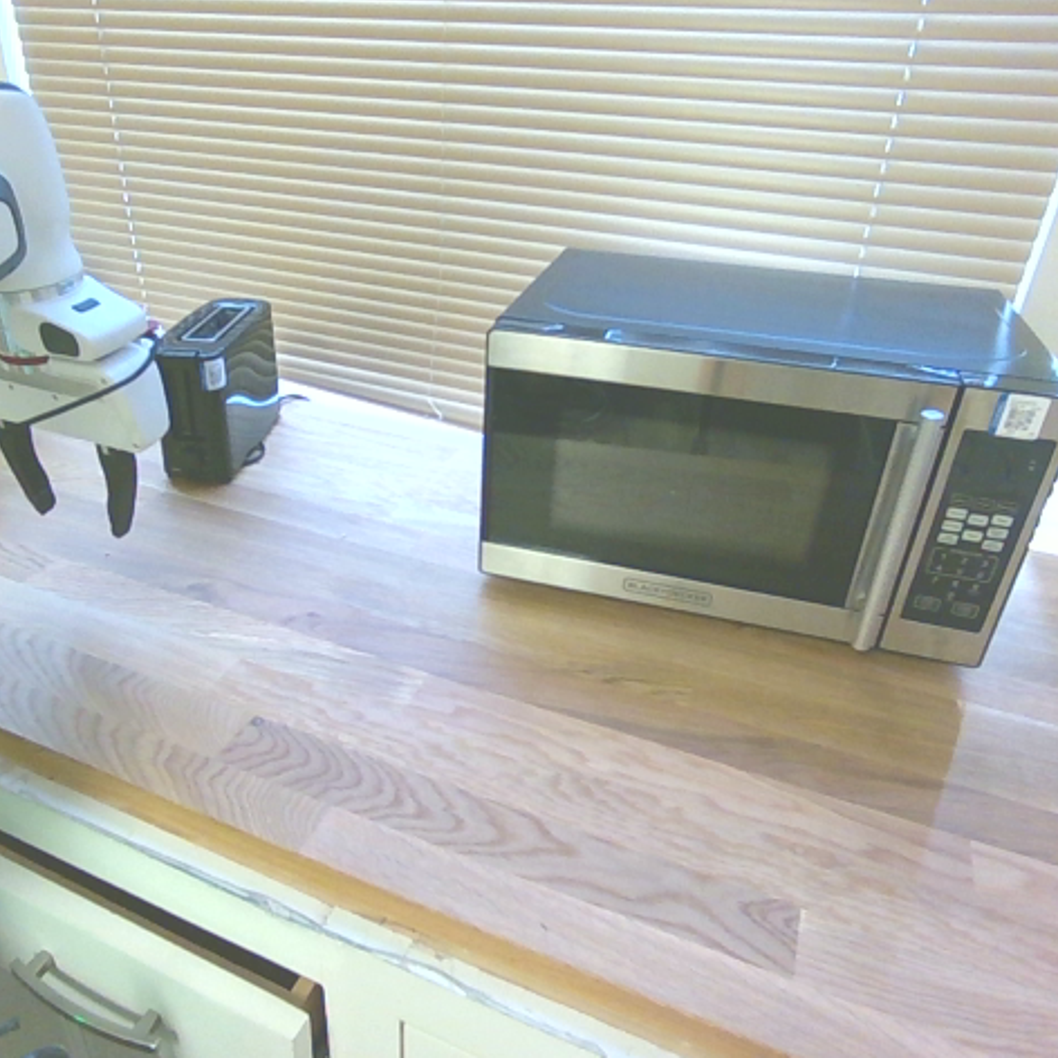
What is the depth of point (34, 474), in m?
0.756
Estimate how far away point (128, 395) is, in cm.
64.2
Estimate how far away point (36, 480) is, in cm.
76.0
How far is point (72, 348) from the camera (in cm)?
62.1
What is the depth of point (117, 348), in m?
0.634
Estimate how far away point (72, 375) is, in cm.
65.6
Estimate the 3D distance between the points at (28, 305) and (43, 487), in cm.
19.9
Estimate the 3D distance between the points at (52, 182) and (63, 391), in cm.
14.9
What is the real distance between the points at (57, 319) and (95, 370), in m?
0.042
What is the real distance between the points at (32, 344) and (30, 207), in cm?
9.3
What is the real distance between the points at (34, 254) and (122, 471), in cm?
17.7
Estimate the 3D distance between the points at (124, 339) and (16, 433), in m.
0.163
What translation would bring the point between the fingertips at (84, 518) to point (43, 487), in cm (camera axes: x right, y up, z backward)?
-3.6, 2.7, -0.2
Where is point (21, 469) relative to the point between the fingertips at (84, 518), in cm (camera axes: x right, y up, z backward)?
-4.6, 4.2, 1.7
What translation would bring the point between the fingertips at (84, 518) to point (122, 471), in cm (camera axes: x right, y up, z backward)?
5.3, 3.8, 5.7
